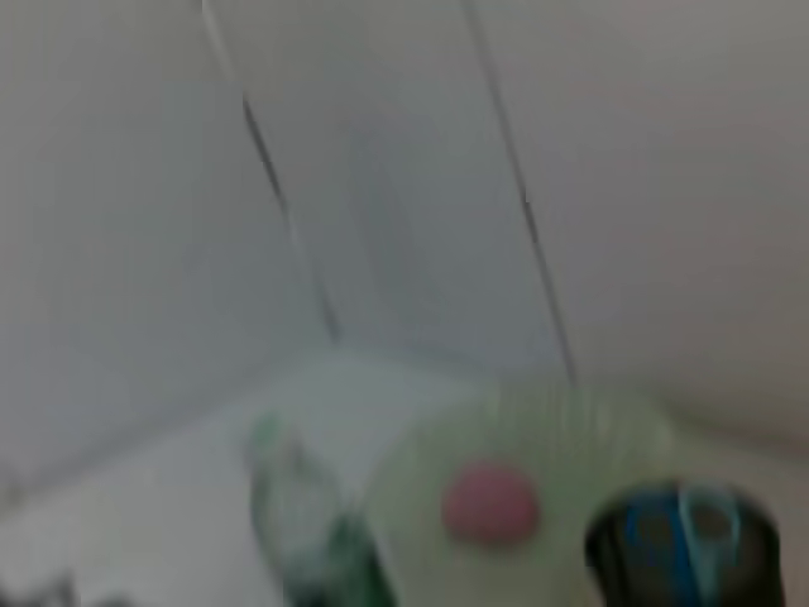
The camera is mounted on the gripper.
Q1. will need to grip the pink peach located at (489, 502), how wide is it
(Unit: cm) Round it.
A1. The pink peach located at (489, 502): about 6 cm.

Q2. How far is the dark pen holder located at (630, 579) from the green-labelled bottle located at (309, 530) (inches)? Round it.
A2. About 6 in.

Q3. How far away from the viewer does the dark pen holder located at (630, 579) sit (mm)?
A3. That's 332 mm.

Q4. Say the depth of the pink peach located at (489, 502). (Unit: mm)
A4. Roughly 503 mm.

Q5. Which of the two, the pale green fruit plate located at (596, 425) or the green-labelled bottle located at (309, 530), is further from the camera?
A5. I think the pale green fruit plate.

